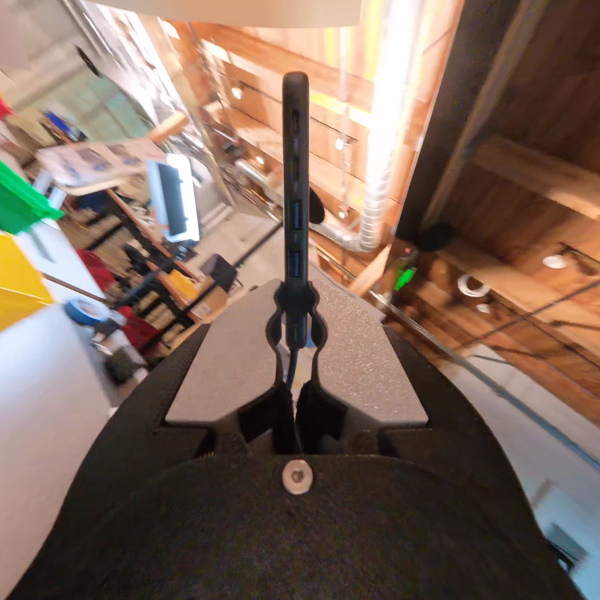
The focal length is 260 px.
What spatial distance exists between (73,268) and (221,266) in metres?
1.30

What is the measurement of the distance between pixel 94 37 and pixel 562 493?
34.870 feet

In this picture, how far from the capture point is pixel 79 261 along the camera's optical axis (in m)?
0.97

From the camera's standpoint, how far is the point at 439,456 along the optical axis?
0.190 feet

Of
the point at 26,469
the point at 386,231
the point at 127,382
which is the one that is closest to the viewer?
the point at 26,469

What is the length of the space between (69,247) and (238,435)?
1304 mm

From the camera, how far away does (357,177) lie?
3700 millimetres

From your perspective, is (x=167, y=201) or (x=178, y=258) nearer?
(x=167, y=201)

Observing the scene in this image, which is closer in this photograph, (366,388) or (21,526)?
(366,388)

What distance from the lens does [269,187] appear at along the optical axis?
4.22 metres

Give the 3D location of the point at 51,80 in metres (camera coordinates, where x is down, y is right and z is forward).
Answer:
(-3.846, -4.352, 4.471)

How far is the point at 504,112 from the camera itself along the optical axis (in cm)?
198.1

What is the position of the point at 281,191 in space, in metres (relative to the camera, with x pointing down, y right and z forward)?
(-1.728, -0.303, 4.113)

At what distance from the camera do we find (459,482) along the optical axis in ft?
0.17

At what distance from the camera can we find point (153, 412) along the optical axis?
0.07 meters

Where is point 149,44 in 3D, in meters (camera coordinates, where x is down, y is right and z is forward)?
(-3.597, -2.125, 3.605)

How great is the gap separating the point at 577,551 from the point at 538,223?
4.29 metres

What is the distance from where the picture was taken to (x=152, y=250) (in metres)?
2.50

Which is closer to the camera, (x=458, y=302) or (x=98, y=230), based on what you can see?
(x=458, y=302)

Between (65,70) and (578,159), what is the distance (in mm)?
7384

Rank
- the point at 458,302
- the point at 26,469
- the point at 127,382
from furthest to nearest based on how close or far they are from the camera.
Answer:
the point at 458,302
the point at 127,382
the point at 26,469

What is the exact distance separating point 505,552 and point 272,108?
5.00 meters

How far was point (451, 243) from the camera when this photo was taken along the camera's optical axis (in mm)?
3128
